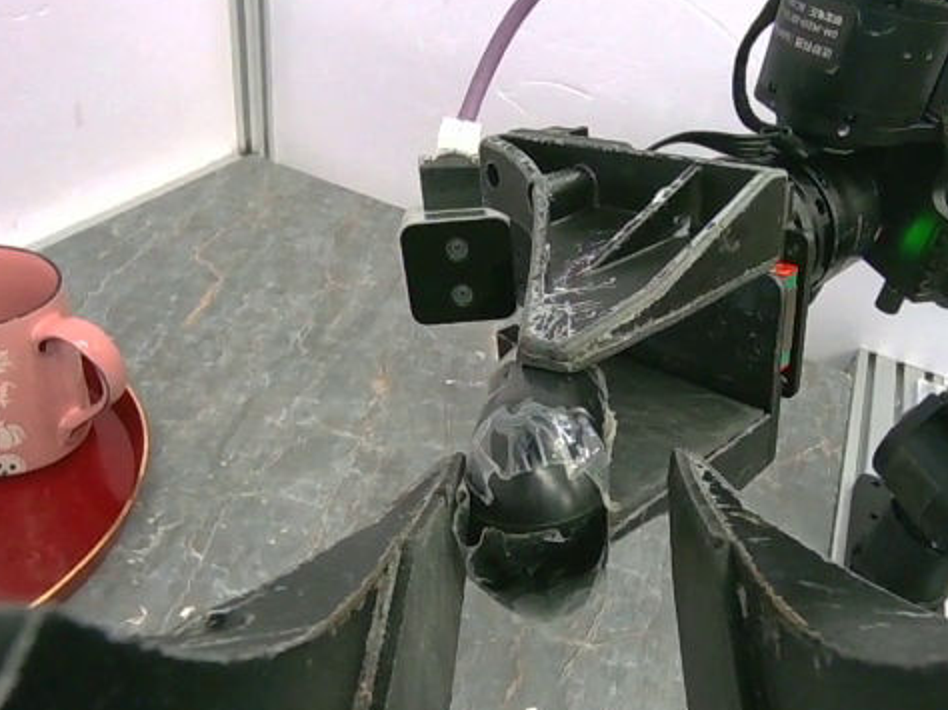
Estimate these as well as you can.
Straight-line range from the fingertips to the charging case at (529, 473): 24 millimeters.
